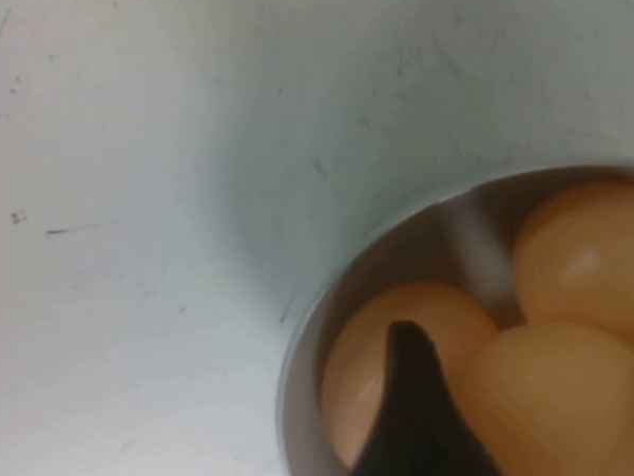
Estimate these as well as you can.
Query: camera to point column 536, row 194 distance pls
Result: 16.8cm.
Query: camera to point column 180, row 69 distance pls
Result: 16.2cm.
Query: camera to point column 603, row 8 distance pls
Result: 15.5cm.
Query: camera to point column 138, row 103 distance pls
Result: 16.6cm.
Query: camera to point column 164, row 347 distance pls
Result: 19.2cm.
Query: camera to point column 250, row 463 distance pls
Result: 20.7cm.
